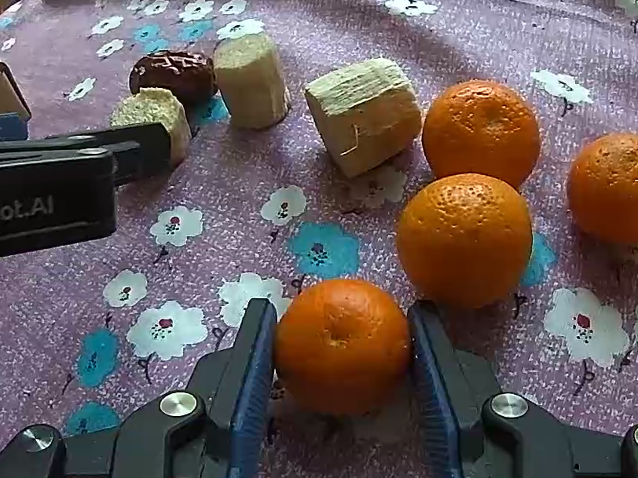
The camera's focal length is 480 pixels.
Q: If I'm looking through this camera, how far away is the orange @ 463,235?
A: 4.3 inches
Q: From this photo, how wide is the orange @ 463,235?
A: 1.4 inches
